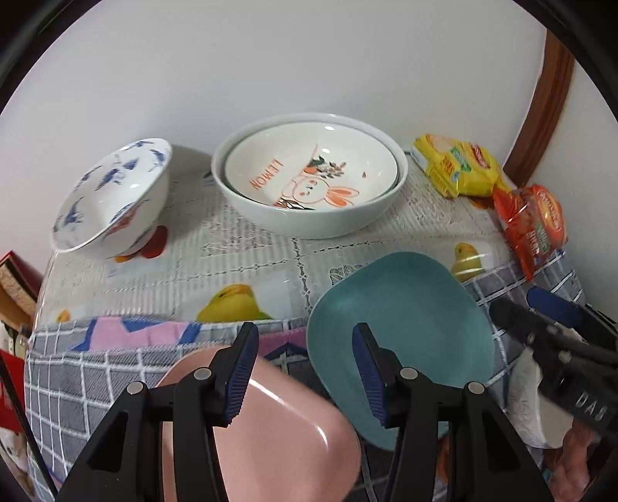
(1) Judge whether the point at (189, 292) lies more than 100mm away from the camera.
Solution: yes
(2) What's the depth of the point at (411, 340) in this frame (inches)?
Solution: I'd estimate 7.1in.
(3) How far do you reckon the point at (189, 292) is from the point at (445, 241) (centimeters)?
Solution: Close to 27.2cm.
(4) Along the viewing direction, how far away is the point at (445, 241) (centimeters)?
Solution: Approximately 23.2cm.
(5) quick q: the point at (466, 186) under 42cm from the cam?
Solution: yes
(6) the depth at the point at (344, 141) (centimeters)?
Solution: That's 26.8cm.
